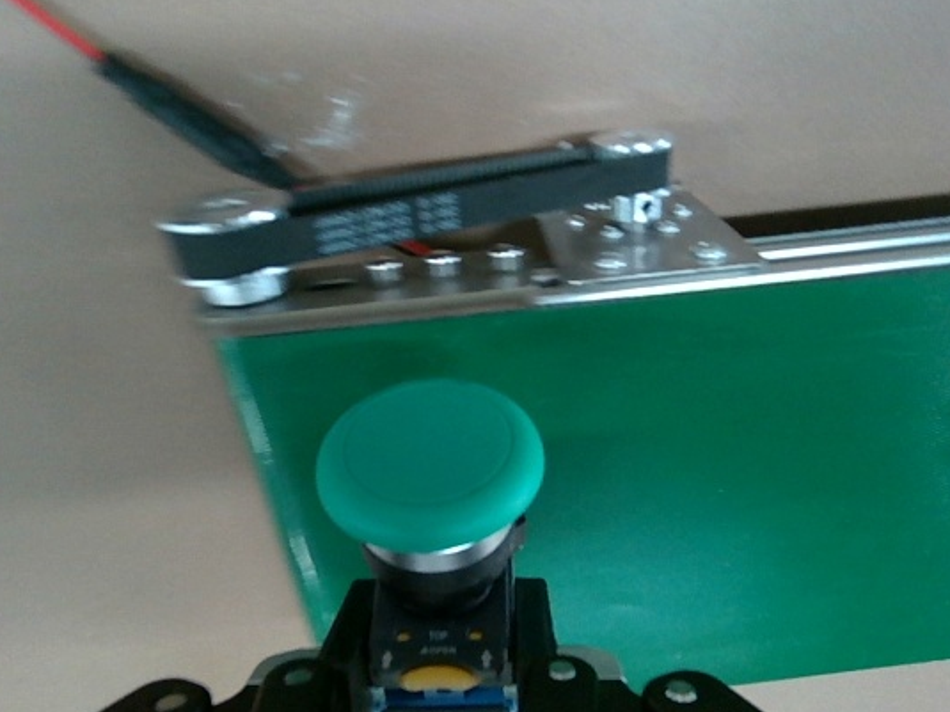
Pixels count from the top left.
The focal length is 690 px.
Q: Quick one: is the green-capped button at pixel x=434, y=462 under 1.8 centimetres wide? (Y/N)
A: N
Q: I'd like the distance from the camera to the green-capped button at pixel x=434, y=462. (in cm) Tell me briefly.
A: 12.1 centimetres, roughly.
